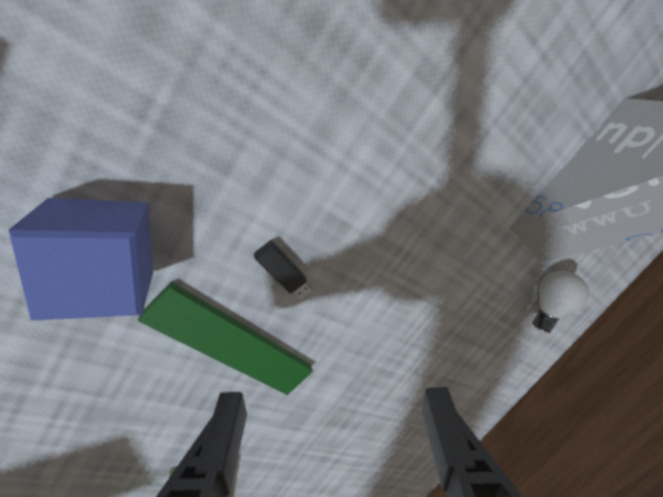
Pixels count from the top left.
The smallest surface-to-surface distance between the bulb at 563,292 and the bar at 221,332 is 5.5 inches.
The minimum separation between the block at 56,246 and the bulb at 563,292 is 8.2 inches.
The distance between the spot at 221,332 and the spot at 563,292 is 7.4 inches.
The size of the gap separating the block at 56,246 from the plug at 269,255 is 1.5 inches.
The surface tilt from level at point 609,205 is 41 deg.
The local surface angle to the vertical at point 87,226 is 0 deg.
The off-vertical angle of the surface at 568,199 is 0 deg.
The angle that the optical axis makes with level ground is 58 deg.
